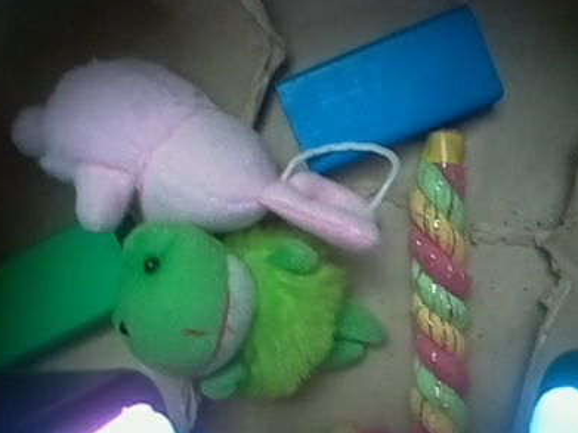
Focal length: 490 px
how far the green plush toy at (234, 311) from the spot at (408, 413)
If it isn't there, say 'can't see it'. about 8.5 cm
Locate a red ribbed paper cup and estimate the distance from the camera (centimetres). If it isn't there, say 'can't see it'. can't see it
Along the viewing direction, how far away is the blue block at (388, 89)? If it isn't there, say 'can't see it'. about 15.3 cm
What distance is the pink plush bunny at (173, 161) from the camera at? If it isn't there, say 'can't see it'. about 13.1 cm
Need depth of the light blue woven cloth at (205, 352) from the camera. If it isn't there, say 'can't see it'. can't see it
